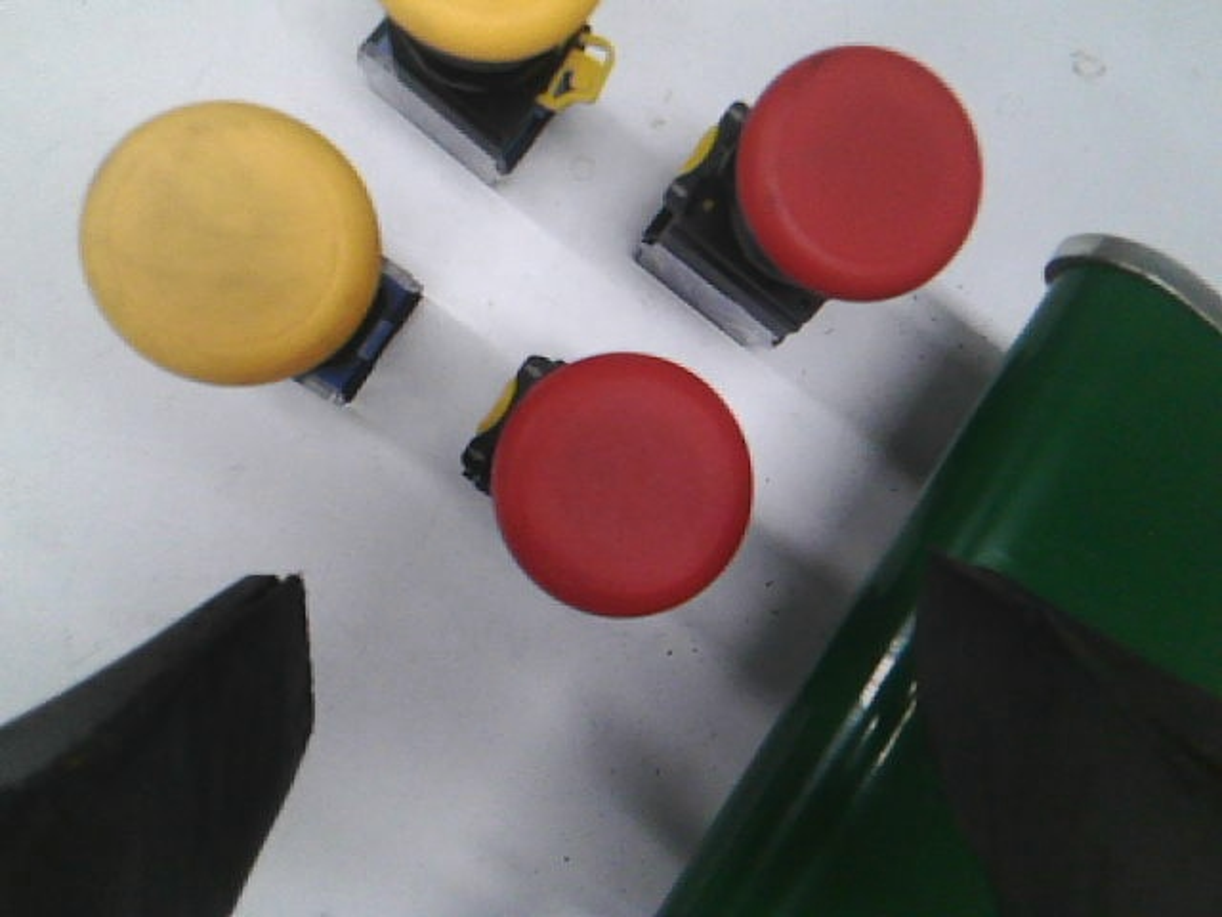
The span of the red button at (x=621, y=467) from edge to edge is 3.7 centimetres.
The yellow button at (x=231, y=253) and the red button at (x=621, y=467) sit about 5.9 centimetres from each other.
